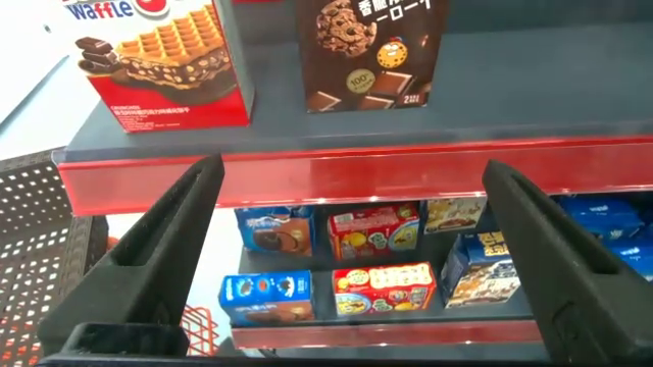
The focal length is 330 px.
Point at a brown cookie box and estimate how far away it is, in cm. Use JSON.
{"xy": [372, 51], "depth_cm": 21.0}
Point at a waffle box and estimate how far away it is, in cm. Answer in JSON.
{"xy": [163, 61], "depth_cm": 20.4}
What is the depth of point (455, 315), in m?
0.533
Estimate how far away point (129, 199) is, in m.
0.243
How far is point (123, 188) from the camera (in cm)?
24.0
